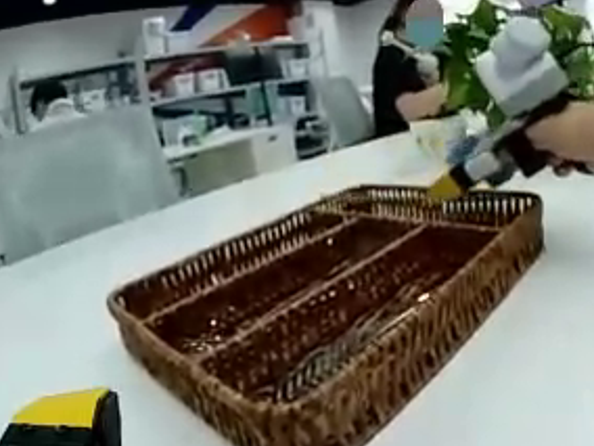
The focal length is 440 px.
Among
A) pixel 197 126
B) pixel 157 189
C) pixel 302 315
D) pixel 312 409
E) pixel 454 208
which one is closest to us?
pixel 312 409

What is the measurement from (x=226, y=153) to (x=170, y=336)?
269.9cm

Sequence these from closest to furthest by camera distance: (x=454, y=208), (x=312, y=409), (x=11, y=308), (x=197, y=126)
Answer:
(x=312, y=409)
(x=454, y=208)
(x=11, y=308)
(x=197, y=126)

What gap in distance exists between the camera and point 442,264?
1.209 feet

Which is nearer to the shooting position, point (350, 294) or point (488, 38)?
point (350, 294)

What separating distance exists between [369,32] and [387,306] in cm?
555.8

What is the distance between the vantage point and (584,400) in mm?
187

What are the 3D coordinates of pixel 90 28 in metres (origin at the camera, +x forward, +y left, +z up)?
(4.106, 2.329, 2.017)

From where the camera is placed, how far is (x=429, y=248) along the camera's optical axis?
37.7 centimetres

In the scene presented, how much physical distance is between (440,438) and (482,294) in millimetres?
122

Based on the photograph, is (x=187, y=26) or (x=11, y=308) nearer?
(x=11, y=308)

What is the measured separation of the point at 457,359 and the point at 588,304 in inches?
4.47

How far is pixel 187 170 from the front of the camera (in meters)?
3.02

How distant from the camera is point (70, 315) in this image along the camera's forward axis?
0.47 meters

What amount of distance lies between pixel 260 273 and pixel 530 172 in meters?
0.25

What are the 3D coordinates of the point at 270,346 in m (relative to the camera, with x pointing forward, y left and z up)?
(0.279, 0.018, -0.080)

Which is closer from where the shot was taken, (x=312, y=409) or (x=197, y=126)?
(x=312, y=409)

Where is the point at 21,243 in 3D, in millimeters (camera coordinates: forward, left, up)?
(838, 611, -59)

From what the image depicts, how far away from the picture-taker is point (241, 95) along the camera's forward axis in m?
4.20

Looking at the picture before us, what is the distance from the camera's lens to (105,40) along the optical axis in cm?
421.7

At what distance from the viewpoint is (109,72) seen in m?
3.92

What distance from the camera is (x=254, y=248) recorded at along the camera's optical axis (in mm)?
458

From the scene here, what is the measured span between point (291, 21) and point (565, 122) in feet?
18.17
